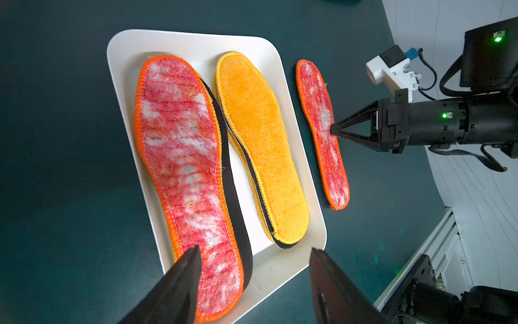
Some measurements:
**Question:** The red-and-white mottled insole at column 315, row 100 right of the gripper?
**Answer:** yep

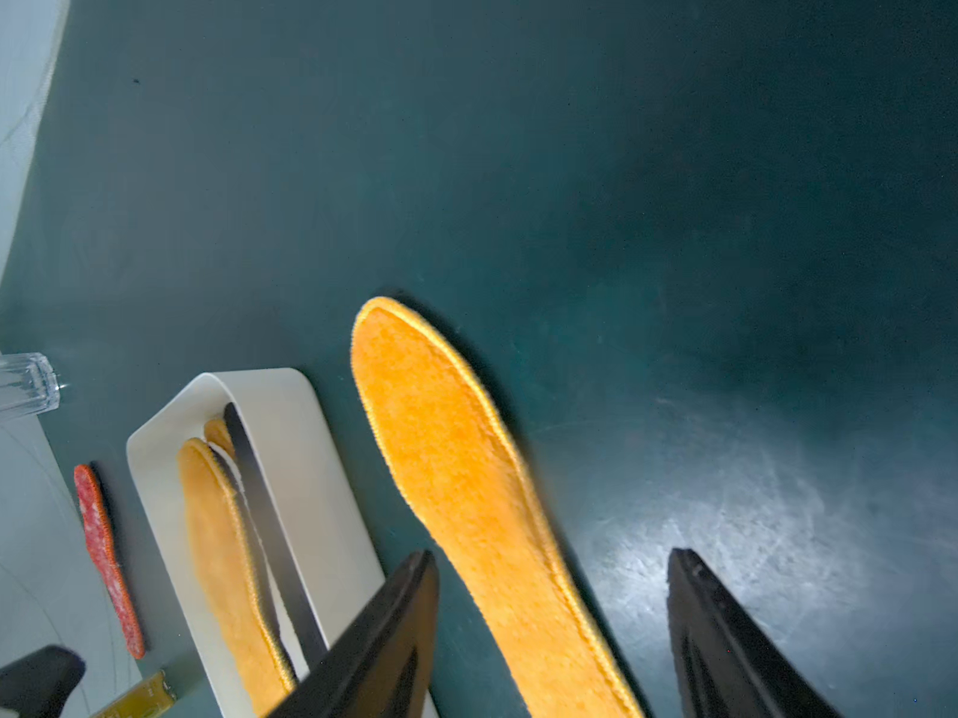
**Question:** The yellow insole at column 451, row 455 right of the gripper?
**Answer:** nope

